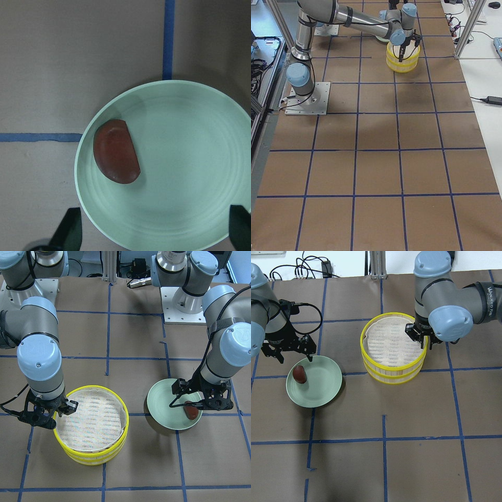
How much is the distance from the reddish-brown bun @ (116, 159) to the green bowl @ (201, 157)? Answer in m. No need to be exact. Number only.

0.10

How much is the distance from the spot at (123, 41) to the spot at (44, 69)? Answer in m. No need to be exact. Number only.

0.09

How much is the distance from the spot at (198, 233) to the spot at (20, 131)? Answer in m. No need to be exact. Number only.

0.23

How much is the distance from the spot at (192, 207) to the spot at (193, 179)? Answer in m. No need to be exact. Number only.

0.04

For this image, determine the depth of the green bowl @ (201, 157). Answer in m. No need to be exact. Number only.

0.27

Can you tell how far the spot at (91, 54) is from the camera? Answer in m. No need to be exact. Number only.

0.25

